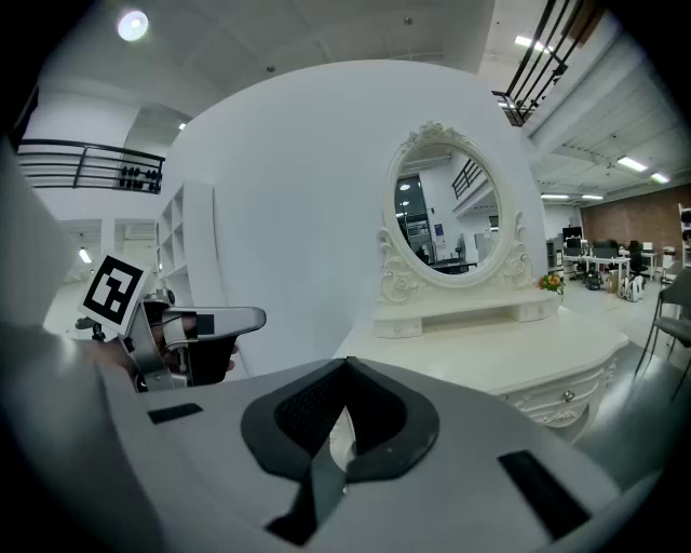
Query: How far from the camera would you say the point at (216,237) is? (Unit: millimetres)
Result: Approximately 1059 mm.
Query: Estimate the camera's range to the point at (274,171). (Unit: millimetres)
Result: 817 mm.
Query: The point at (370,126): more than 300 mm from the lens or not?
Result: yes
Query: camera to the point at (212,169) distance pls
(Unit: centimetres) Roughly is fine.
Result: 103 cm.
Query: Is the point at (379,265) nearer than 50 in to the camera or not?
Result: yes
